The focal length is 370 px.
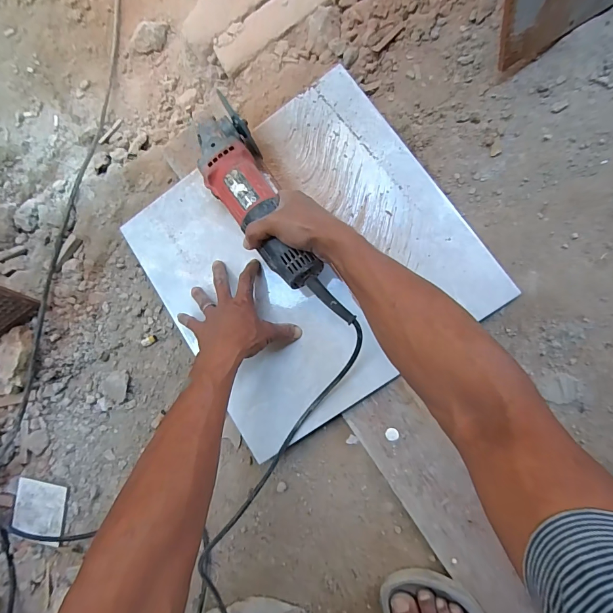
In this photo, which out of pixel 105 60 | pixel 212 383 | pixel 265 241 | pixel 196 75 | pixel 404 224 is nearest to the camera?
pixel 212 383

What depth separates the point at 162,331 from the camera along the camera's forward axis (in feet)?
1.81

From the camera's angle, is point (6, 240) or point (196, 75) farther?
point (196, 75)

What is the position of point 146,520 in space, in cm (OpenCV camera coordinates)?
(-10.7, 14.3, 24.5)

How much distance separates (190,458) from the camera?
288mm

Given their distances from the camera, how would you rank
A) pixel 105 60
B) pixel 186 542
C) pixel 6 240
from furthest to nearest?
1. pixel 105 60
2. pixel 6 240
3. pixel 186 542

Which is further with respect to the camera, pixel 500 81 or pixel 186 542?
pixel 500 81

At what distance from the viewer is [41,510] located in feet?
1.83

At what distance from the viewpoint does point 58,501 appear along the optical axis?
0.55 metres

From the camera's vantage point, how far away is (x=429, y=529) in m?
0.46

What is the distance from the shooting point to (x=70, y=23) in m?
0.79

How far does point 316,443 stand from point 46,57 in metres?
0.97

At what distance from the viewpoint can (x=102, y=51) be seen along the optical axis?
76.3cm

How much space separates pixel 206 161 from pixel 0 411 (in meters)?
0.51

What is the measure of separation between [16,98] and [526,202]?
1.02 meters

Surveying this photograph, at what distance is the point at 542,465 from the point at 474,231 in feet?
1.07

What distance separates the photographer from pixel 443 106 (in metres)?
0.50

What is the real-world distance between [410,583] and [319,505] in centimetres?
13.8

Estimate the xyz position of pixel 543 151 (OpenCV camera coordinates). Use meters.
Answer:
(0.304, -0.200, 0.471)

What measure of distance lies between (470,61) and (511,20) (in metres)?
0.08

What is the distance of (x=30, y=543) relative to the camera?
571mm

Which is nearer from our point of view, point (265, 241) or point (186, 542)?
point (186, 542)

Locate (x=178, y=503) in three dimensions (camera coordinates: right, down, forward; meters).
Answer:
(-0.092, 0.142, 0.264)
